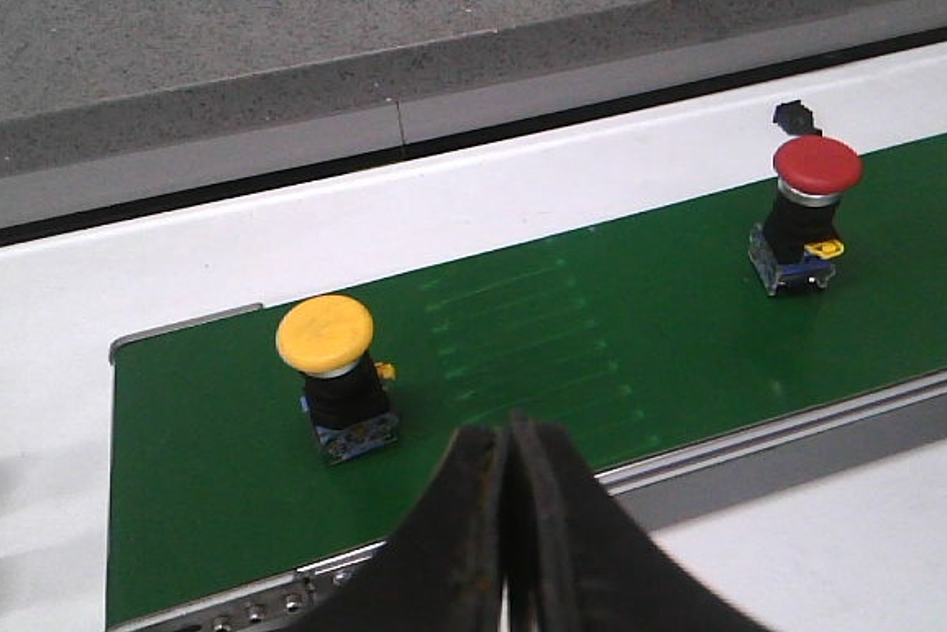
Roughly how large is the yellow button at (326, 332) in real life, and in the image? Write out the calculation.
Real size ≈ 3.7 cm
Endpoints: (278, 346), (372, 320)
Apparent size = √((372 − 278)² + (346 − 320)²) = 98 px
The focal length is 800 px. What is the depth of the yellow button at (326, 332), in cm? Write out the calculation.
Depth = focal length × real size ÷ apparent size = 800 × 3.7 ÷ 98 = 30.2 cm
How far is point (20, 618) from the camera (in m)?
0.388
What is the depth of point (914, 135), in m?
0.595
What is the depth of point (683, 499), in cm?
38.6
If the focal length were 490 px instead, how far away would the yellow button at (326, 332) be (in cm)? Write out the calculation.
Depth = focal length × real size ÷ apparent size = 490 × 3.7 ÷ 98 = 18.5 cm
